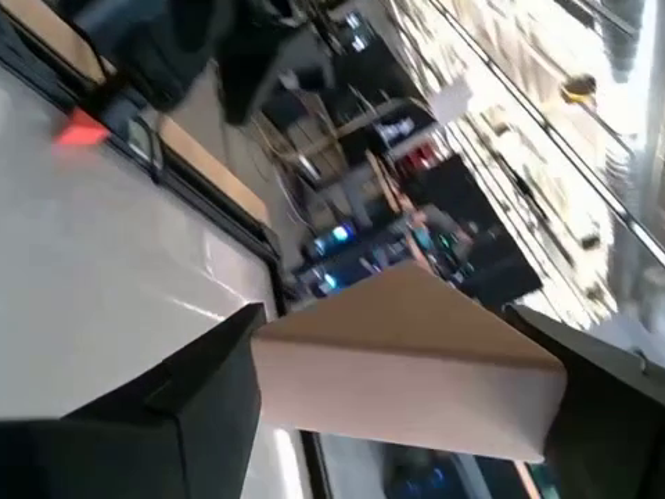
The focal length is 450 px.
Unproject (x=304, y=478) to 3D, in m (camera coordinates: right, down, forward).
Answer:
(-0.036, 0.295, 0.577)

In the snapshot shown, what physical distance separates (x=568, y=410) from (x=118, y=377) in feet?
1.35

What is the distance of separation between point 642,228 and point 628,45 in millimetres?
1486

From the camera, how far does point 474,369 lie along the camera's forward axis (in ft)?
0.27

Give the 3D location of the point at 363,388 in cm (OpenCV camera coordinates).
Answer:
(0.6, 2.7, 8.6)

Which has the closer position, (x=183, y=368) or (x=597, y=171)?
(x=183, y=368)

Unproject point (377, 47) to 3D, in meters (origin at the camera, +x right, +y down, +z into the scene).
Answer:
(0.440, -1.958, 4.349)

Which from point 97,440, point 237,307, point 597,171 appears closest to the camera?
point 97,440

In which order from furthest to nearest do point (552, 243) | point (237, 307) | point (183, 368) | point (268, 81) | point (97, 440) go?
point (552, 243), point (237, 307), point (268, 81), point (183, 368), point (97, 440)

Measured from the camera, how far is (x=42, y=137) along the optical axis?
0.47m

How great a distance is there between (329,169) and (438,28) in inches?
81.43

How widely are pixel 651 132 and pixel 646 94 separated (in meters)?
0.30

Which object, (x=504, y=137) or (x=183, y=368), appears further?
(x=504, y=137)

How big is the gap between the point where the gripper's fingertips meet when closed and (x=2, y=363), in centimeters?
33.3

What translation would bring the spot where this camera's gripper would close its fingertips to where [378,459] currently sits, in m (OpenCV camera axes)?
(0.294, 1.355, 2.825)

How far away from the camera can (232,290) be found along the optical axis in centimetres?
65.5

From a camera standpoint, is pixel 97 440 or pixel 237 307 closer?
pixel 97 440

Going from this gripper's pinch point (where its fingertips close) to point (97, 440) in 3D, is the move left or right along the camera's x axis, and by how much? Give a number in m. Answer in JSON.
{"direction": "left", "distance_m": 0.033}

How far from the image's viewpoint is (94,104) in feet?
1.72

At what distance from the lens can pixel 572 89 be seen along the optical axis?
148.59 inches

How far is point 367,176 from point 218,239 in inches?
126.04

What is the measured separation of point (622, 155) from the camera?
3547 mm

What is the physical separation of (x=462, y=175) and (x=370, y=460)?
2.67m

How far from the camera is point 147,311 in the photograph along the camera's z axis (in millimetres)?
479

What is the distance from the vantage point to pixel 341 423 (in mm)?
90

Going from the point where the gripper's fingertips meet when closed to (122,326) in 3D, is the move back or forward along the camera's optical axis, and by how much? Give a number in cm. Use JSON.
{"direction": "forward", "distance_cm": 32.9}

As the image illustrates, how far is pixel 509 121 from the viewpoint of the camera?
177.06 inches
